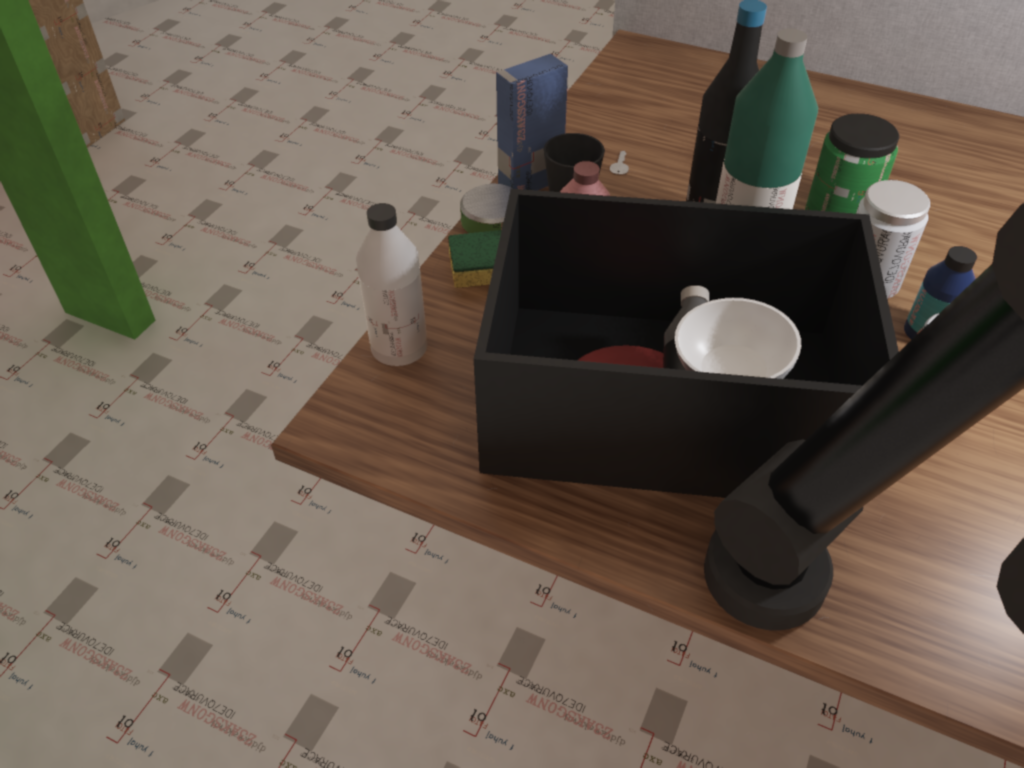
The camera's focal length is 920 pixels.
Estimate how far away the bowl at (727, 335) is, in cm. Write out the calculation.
Physical size ≈ 11.9 cm
Endpoints: (676, 331), (800, 342)
Size in the image = √((800 − 676)² + (342 − 331)²) = 124 px
Depth = focal length × physical size / size in the image = 920 × 11.9 / 124 = 88.3 cm
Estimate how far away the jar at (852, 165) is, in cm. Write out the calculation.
Physical size ≈ 8.7 cm
Endpoints: (819, 156), (888, 176)
Size in the image = √((888 − 819)² + (176 − 156)²) = 72 px
Depth = focal length × physical size / size in the image = 920 × 8.7 / 72 = 111.2 cm
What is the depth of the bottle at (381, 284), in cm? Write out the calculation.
Physical size ≈ 6.4 cm
Endpoints: (361, 288), (420, 279)
Size in the image = √((420 − 361)² + (288 − 279)²) = 60 px
Depth = focal length × physical size / size in the image = 920 × 6.4 / 60 = 98.1 cm
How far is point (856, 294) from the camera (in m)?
0.957
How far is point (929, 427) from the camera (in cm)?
59.0
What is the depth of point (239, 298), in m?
2.219
